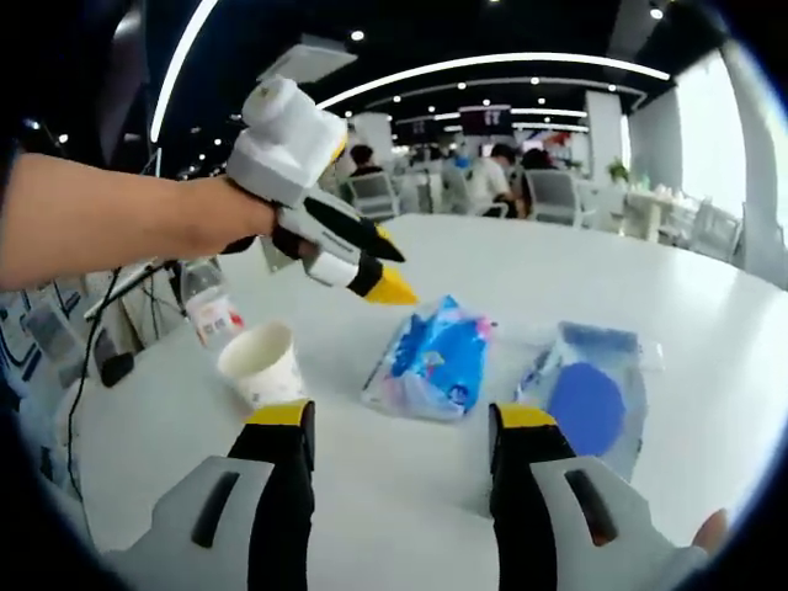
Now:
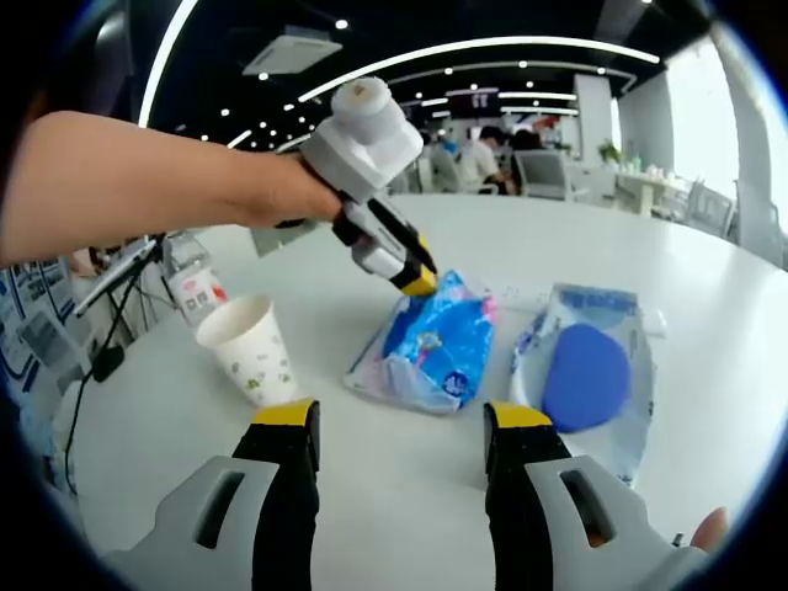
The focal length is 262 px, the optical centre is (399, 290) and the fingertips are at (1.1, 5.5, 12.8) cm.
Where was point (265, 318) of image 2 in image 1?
[286, 354]
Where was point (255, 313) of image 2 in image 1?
[276, 348]
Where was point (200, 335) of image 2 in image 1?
[219, 363]
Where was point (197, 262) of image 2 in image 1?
[215, 288]
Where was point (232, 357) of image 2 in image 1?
[253, 387]
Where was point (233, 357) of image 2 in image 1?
[254, 387]
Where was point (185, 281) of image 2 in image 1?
[203, 307]
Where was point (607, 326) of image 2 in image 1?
[605, 365]
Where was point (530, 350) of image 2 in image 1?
[531, 387]
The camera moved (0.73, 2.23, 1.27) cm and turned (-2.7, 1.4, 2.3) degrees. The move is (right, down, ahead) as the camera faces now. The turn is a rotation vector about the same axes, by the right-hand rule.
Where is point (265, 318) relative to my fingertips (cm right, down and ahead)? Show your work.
Match in image 1: (286, 354)
Lens distortion: too large to triangulate
Depth ≈ 16.7 cm
Right of the camera ≈ -9.5 cm
Down from the camera ≈ 2.0 cm
Offset = (right, down, depth) − fingertips = (-9.5, 2.0, 16.7) − (1.1, 5.5, 12.8) = (-10.6, -3.5, 3.9) cm
Between the fingers? no
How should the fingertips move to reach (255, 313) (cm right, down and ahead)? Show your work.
Match in image 1: (276, 348)
Lens distortion: too large to triangulate
Depth ≈ 20.1 cm
Right of the camera ≈ -12.4 cm
Down from the camera ≈ 2.0 cm
Offset = (right, down, depth) − fingertips = (-12.4, 2.0, 20.1) − (1.1, 5.5, 12.8) = (-13.5, -3.5, 7.3) cm
Between the fingers? no
